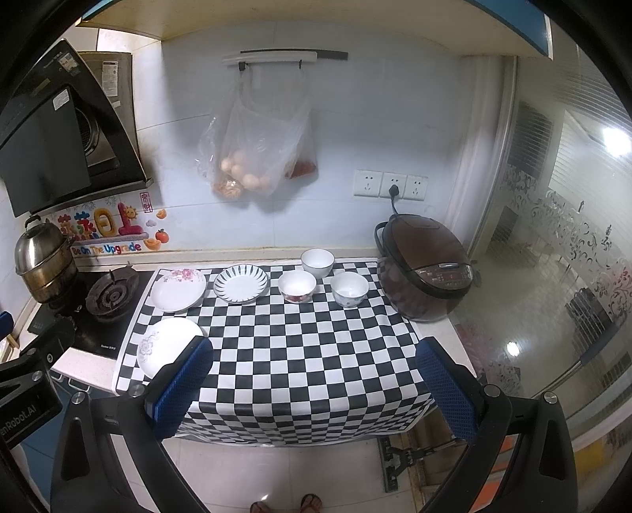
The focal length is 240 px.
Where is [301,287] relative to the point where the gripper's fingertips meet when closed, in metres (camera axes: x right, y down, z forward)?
(-0.040, 0.022, 0.588)

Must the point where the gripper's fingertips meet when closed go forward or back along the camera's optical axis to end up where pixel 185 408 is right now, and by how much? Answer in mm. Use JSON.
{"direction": "back", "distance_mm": 47}

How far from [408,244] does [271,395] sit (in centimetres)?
51.2

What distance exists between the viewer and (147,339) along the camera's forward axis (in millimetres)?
549

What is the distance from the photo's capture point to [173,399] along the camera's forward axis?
7.6 cm

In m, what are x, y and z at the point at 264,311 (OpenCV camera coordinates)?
(-0.146, 0.127, 0.687)

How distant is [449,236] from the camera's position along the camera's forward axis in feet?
2.108

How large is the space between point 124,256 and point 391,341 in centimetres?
106.8

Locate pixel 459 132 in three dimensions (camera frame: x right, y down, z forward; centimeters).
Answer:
(48.6, -45.4, 61.1)

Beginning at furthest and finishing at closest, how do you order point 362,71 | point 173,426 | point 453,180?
point 453,180, point 362,71, point 173,426

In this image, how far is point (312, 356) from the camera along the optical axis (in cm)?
57.7

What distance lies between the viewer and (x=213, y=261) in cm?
86.0

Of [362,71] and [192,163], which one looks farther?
[192,163]

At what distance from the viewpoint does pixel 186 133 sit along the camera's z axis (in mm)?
568

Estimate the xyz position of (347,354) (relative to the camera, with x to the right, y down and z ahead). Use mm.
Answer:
(85, 219, 586)

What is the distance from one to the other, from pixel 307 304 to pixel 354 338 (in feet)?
0.588

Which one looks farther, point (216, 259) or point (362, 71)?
point (216, 259)

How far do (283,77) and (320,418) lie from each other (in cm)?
86.0

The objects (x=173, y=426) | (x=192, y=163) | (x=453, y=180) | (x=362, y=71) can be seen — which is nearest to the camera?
(x=173, y=426)

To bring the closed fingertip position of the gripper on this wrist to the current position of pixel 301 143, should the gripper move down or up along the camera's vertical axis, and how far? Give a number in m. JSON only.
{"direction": "up", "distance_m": 0.364}

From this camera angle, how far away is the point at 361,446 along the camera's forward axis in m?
0.965

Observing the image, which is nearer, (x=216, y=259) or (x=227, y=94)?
(x=227, y=94)

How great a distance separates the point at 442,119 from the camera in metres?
0.587

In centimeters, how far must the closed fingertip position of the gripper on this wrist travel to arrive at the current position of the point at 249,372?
48.1

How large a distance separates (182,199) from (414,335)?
84.9cm

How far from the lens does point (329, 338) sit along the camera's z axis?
0.625 meters

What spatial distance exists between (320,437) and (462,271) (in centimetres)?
63.8
